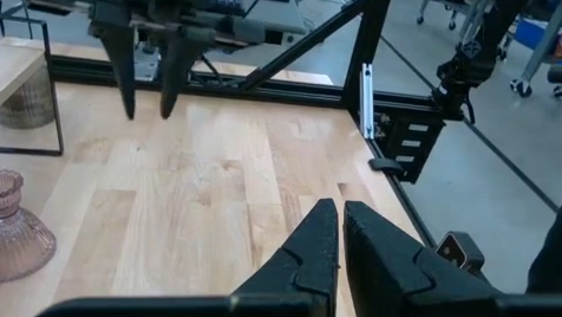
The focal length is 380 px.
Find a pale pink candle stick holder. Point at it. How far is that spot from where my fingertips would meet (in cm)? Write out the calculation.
Where the fingertips would meet: pixel (337, 211), depth ≈ 11.0 cm
Pale pink candle stick holder: pixel (7, 228), depth ≈ 34.7 cm
Ahead = object depth - fingertip depth = 34.7 - 11.0 = 23.7 cm
Right of the fingertips ≈ -28.0 cm
Down from the fingertips ≈ 5.8 cm
Total distance = sqrt(ahead^2 + right^2 + down^2) = sqrt(23.7^2 + (-28.0)^2 + 5.8^2) = 37.1 cm
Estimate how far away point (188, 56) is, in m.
0.314
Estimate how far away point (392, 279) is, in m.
0.065
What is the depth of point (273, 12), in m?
1.108
